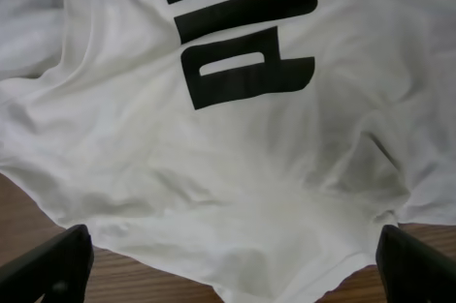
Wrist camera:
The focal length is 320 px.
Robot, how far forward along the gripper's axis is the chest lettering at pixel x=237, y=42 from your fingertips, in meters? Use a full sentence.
The chest lettering at pixel x=237, y=42 lies ahead of the gripper tips, along the gripper axis, by 0.133 m.
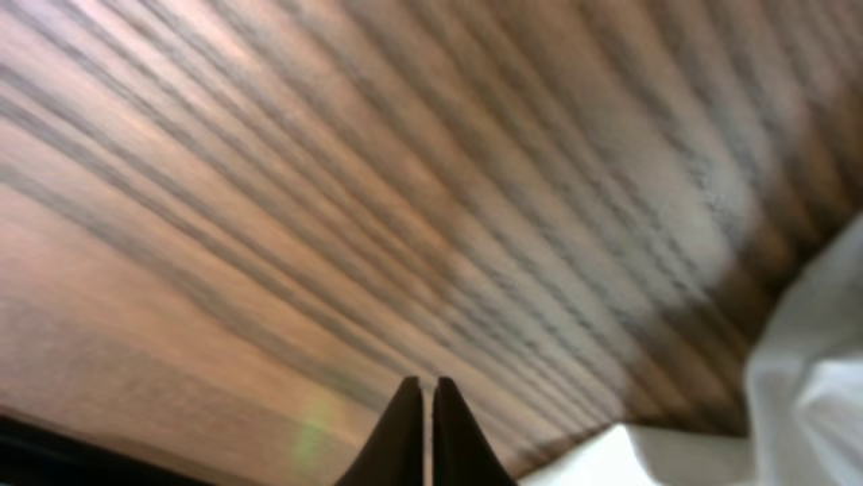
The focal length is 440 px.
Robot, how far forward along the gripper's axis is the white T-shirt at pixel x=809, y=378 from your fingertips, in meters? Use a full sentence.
The white T-shirt at pixel x=809, y=378 lies ahead of the gripper tips, along the gripper axis, by 0.007 m.
